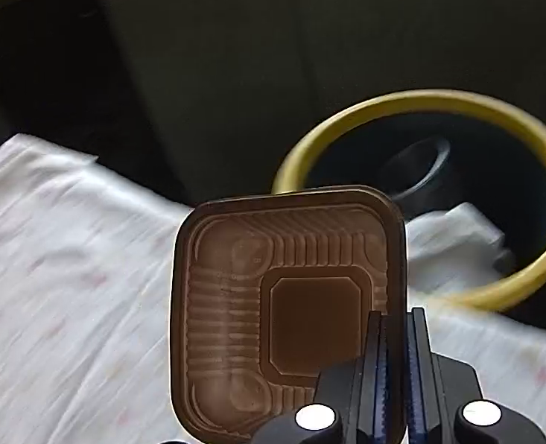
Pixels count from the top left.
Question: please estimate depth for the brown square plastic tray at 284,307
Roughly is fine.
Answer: Close to 14 cm.

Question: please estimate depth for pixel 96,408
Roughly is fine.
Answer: Close to 22 cm.

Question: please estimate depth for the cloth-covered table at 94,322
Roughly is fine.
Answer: Close to 26 cm.

